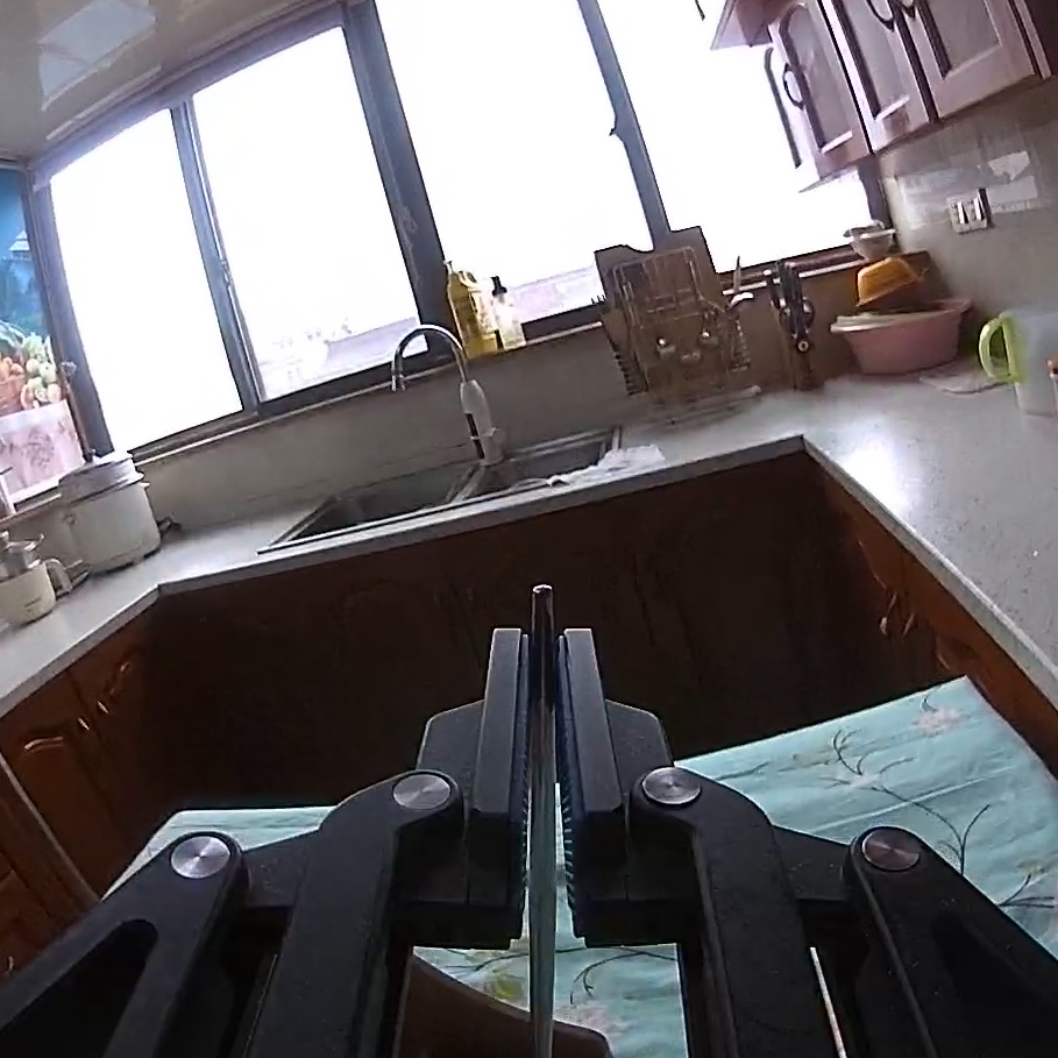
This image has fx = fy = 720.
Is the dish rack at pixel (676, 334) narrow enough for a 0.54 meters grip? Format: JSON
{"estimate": true}
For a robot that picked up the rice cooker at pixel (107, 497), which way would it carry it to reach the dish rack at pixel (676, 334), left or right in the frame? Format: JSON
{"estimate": "right"}
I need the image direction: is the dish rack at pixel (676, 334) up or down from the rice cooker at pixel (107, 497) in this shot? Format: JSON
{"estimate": "up"}
